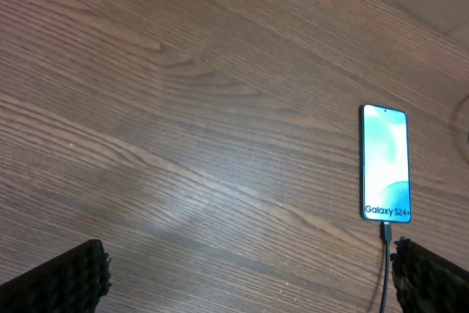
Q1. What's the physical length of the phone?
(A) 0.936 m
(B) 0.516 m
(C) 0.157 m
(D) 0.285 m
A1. C

